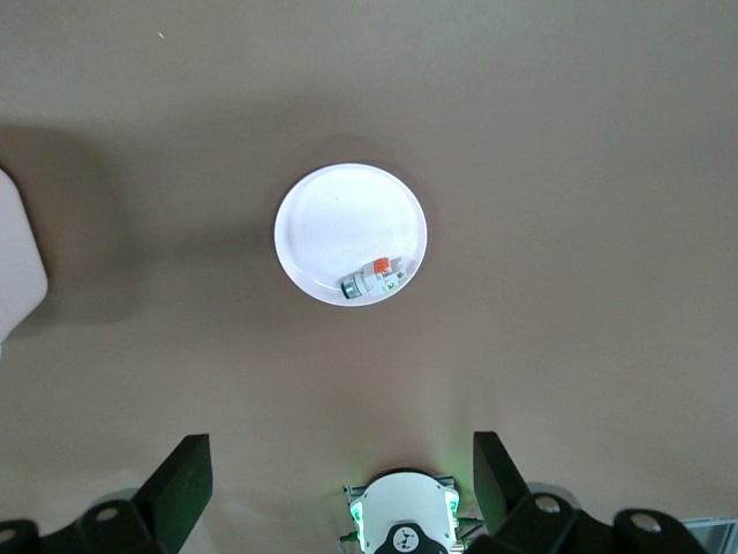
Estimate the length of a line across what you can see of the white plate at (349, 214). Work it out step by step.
True size ≈ 18.3 cm
Opposite edges: (275, 234), (426, 234)
Apparent size = 426 − 275 = 151 px
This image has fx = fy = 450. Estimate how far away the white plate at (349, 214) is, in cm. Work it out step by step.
Depth = focal length × true size / apparent size = 450 × 18.3 / 151 = 54.5 cm
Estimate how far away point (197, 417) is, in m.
0.68
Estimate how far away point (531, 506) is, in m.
0.10
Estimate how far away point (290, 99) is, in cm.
48.6
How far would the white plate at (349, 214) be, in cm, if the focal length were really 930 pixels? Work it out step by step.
Depth = focal length × true size / apparent size = 930 × 18.3 / 151 = 112.7 cm
